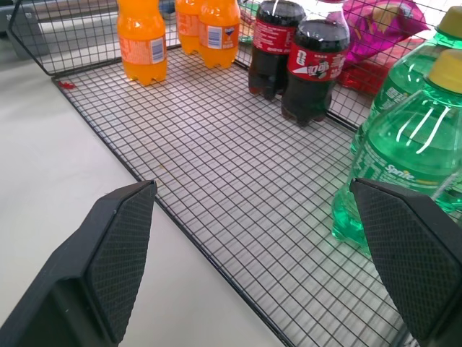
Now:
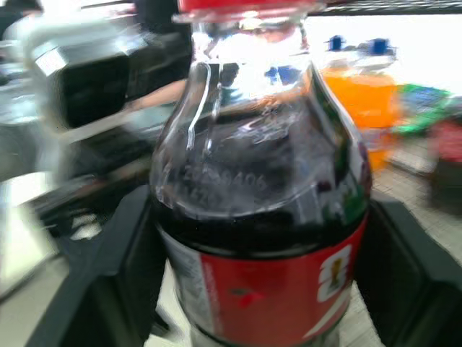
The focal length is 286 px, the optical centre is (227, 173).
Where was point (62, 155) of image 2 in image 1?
out of view
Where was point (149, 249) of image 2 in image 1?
on the gripper
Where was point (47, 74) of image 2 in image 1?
out of view
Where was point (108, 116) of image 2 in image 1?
out of view
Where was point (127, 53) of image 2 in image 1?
out of view
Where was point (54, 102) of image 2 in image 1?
out of view
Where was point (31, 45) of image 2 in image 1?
out of view
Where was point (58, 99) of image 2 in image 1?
out of view
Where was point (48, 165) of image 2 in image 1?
out of view
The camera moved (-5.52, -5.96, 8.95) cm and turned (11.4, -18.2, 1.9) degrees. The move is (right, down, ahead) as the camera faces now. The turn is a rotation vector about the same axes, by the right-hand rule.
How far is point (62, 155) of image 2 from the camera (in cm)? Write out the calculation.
In image 1: out of view, so can't triangulate
Estimated depth: about 13.5 cm
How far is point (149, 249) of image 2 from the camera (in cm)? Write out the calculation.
In image 1: it moves with the camera, so can't triangulate
Estimated depth: about 6.9 cm
